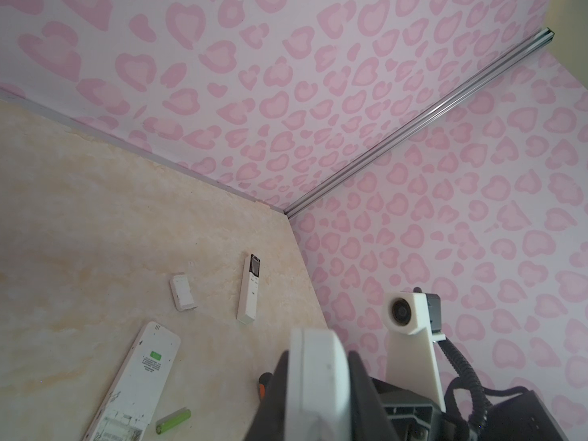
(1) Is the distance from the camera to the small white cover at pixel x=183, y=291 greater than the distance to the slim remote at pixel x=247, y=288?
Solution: No.
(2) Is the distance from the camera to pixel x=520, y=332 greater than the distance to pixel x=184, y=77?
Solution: Yes.
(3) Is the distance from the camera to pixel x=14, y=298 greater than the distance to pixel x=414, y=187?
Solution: No.
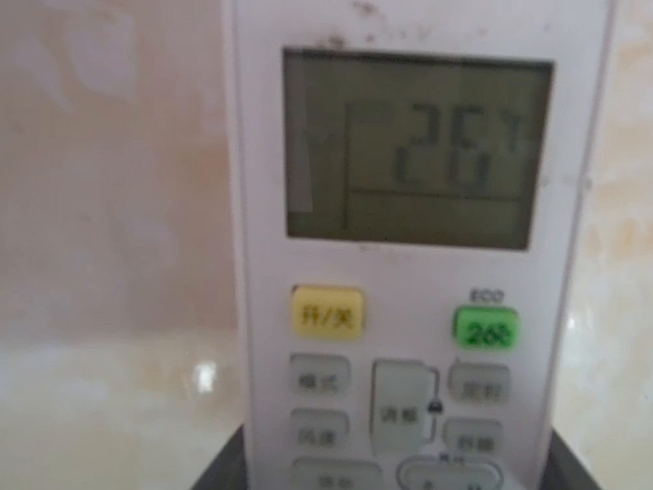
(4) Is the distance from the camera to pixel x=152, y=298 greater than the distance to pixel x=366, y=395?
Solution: Yes.
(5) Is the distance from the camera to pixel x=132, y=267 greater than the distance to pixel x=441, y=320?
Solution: Yes.
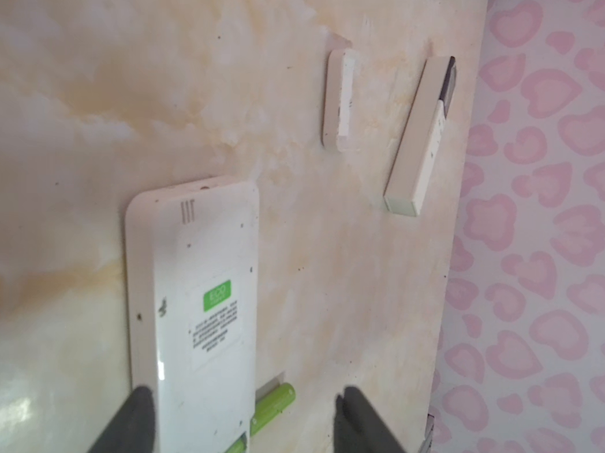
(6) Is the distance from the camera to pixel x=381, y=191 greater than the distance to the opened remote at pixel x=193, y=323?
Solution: Yes.
